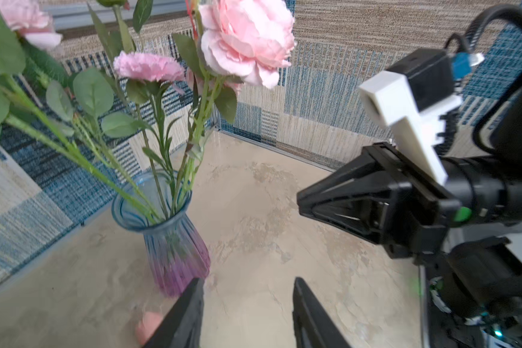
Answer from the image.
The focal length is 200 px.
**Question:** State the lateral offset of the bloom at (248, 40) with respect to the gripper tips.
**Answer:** 1 millimeter to the left

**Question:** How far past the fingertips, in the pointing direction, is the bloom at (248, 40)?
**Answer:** ~99 millimeters

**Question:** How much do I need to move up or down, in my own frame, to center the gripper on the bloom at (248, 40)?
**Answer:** 102 millimeters up

